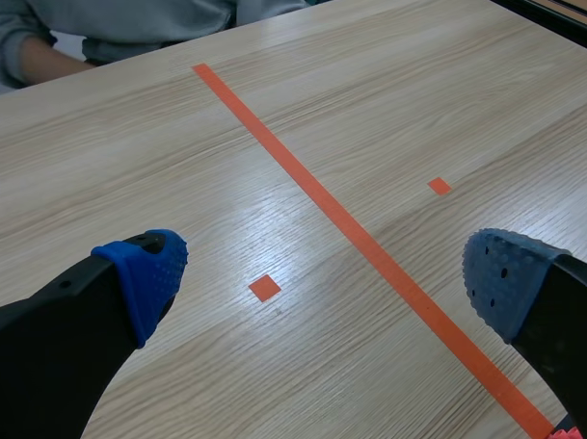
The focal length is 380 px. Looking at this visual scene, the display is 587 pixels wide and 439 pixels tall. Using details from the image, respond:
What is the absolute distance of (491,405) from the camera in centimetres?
27.4

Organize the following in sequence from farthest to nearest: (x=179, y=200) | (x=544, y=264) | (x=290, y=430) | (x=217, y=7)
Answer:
1. (x=217, y=7)
2. (x=179, y=200)
3. (x=290, y=430)
4. (x=544, y=264)

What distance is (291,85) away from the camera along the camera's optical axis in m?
0.490

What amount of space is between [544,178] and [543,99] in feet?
0.494

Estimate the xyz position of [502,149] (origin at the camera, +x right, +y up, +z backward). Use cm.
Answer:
(24.3, 8.1, -43.8)

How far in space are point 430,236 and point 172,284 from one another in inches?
12.04

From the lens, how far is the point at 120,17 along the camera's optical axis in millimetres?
589

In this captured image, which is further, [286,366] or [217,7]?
[217,7]

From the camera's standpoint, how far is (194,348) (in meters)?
0.289

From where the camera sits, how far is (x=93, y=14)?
0.582 m

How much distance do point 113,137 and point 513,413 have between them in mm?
455

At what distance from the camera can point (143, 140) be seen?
0.418 metres

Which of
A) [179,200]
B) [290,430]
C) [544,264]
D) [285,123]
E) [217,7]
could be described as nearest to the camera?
[544,264]

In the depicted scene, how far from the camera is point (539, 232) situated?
370mm

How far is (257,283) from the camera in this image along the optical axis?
1.063 ft

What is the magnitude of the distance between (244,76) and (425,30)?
0.301 meters

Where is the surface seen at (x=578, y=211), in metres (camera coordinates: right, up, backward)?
(0.296, 0.009, -0.388)

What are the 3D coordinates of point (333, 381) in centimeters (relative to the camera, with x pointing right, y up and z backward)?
(3.0, -12.2, -28.0)

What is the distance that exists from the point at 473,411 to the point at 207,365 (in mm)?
200

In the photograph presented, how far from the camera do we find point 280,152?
417 mm

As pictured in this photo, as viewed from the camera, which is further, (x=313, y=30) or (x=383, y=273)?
(x=313, y=30)

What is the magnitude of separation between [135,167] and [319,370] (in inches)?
10.77
